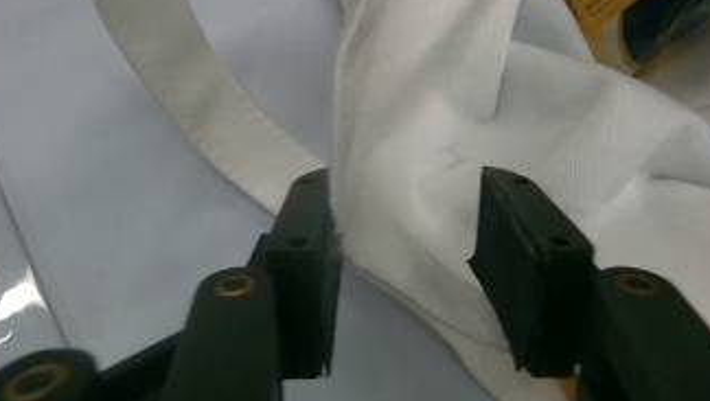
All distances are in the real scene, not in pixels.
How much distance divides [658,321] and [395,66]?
75mm

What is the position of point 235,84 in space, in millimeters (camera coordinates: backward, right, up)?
(-141, -36, 35)

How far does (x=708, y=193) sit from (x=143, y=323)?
0.16 metres

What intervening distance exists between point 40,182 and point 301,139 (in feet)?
0.24

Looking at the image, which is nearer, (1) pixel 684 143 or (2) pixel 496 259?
(2) pixel 496 259

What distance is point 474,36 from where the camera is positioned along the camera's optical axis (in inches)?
5.37

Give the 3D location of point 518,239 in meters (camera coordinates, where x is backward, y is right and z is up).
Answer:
(-0.081, 0.028, -0.007)

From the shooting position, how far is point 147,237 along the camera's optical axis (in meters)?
0.13

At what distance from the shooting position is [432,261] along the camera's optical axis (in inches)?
4.68

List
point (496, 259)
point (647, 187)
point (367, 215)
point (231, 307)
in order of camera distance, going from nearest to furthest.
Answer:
point (231, 307), point (496, 259), point (367, 215), point (647, 187)

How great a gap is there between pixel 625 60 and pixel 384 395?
129 millimetres

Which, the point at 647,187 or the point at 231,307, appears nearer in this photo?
the point at 231,307

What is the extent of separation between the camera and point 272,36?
0.16 meters

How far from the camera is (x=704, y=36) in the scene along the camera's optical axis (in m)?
0.15

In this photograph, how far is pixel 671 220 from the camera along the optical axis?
13.1 centimetres

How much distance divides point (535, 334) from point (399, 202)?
0.05 m

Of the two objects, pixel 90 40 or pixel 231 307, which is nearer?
pixel 231 307

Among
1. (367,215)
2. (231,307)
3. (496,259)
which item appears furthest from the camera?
(367,215)

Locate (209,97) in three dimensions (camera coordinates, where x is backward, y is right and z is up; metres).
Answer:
(-0.132, -0.041, 0.029)

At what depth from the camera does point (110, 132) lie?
0.14 meters

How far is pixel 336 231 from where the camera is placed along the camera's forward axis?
0.09 m

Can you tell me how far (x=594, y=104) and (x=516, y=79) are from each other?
0.077 feet

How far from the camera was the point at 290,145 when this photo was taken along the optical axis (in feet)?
0.48
